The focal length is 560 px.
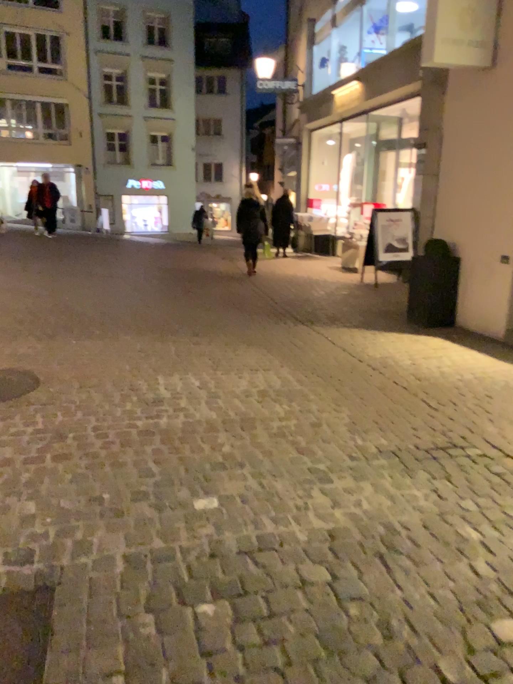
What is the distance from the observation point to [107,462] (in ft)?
8.85

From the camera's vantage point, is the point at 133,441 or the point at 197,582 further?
the point at 133,441

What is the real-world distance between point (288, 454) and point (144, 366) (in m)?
1.67

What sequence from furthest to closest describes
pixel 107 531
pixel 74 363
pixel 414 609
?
pixel 74 363, pixel 107 531, pixel 414 609

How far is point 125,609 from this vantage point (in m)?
1.73

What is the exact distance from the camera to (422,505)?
95.3 inches

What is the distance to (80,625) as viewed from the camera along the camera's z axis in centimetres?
166

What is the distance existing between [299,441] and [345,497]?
2.00 feet

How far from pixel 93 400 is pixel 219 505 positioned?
1.43 metres

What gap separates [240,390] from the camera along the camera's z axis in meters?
3.78

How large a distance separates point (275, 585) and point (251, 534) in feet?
0.98

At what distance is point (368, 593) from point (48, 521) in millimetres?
1240

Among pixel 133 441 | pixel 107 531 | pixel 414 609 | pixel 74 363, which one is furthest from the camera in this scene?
pixel 74 363

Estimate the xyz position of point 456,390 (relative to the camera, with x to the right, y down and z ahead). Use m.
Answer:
(1.42, 0.39, 3.97)

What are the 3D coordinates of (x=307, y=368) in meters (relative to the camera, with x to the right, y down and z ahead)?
(0.39, 0.26, 4.28)

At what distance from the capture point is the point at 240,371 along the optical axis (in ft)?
13.6

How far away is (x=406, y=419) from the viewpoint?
11.2 feet

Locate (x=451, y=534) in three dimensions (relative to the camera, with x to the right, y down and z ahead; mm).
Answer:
(772, 787, 2215)

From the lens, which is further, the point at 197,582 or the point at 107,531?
the point at 107,531

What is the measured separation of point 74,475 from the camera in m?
2.56

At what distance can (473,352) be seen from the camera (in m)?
4.87

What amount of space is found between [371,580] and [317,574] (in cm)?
18

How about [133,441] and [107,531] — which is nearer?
[107,531]
